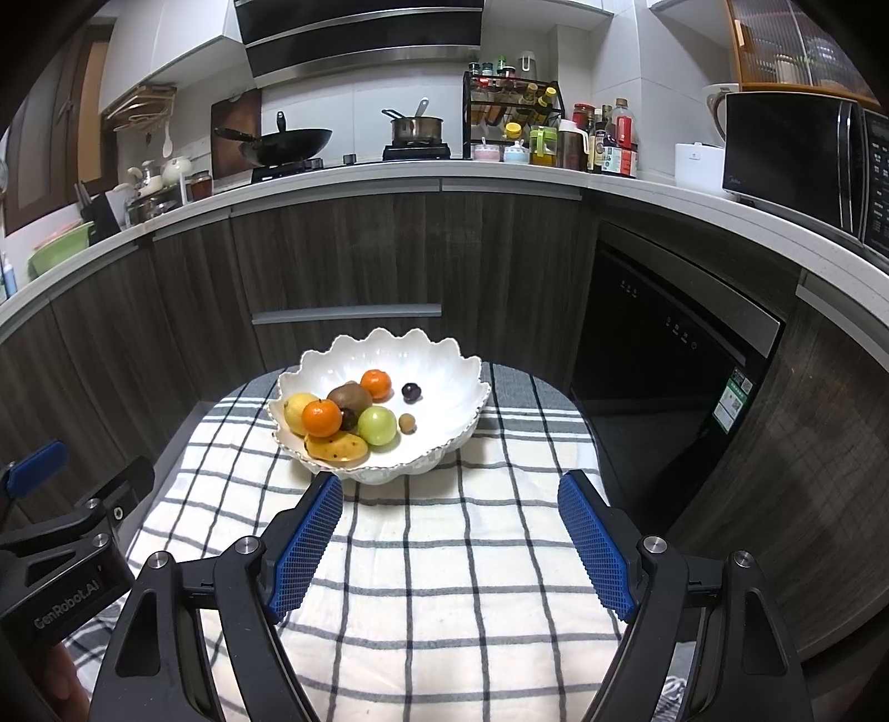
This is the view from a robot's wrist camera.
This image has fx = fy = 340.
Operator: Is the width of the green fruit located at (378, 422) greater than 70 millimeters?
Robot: nope
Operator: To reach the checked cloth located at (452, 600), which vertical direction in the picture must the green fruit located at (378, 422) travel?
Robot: down
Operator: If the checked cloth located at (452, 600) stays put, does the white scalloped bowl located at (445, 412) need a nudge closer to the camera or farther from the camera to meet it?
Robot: closer
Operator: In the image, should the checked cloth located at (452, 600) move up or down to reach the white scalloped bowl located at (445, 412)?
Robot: up
